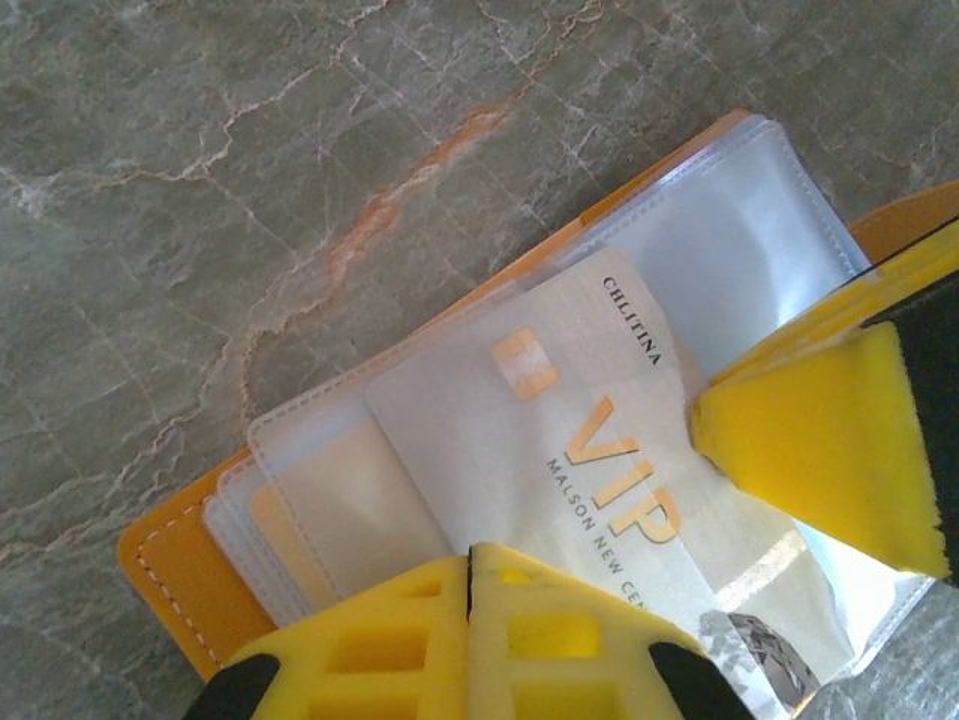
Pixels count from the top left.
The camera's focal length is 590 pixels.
the depth at the card @ (x=600, y=435)? Use meters. Just the number. 0.104
How far must the end effector move forward until its tips are level with the holder @ (x=751, y=255)? Use meters. Just the number. 0.058
L/R offset to the card @ (x=600, y=435) from the tips? Use meters. right by 0.021
Does reaching the holder @ (x=751, y=255) mean moving the hand left or right? right
How far above or below the gripper's pointing line is the card @ (x=600, y=435) in the wrist camera image? Use meters. up by 0.015
